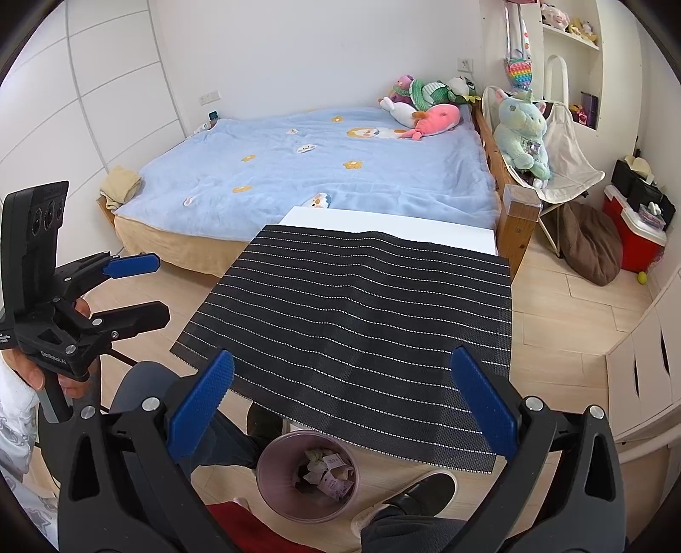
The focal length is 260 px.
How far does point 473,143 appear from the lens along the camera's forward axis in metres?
0.741

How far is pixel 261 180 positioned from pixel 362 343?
0.729m

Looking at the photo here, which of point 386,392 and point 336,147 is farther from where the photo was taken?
point 336,147

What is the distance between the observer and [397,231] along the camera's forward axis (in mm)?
423

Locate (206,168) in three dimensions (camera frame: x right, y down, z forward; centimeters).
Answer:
(-65.5, -52.8, 108.5)

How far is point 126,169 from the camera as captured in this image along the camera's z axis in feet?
3.518

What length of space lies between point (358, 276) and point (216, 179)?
86.9cm

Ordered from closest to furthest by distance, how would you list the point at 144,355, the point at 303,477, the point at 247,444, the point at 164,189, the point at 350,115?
the point at 247,444
the point at 303,477
the point at 144,355
the point at 164,189
the point at 350,115

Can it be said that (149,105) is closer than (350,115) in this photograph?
No

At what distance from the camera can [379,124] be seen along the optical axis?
1.138 metres

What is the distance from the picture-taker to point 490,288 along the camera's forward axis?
31.2cm

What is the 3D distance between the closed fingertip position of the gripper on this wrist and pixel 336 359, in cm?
16.2

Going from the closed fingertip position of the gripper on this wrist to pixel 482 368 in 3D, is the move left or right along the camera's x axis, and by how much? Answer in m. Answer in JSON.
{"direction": "right", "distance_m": 0.053}

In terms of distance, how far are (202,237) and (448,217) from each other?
72.3cm

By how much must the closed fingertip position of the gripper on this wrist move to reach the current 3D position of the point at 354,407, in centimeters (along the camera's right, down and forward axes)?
(1.3, 9.6, 11.2)

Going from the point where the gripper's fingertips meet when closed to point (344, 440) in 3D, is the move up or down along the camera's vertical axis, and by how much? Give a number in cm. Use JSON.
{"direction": "down", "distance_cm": 12.2}

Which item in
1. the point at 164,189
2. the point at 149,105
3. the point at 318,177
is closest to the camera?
the point at 318,177

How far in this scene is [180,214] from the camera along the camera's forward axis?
2.595ft

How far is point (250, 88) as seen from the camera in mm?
1444

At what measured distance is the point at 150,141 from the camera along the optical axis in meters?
1.554

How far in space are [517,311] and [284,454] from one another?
87.4cm

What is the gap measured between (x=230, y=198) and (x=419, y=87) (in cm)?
105.2

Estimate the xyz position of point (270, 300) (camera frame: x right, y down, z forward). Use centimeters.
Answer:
(-9.9, 3.4, 36.0)

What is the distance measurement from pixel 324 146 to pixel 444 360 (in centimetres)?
98.3

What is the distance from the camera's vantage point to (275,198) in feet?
2.283

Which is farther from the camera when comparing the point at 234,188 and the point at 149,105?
the point at 149,105

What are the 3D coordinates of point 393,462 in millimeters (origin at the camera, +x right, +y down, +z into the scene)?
(140, 490, 553)
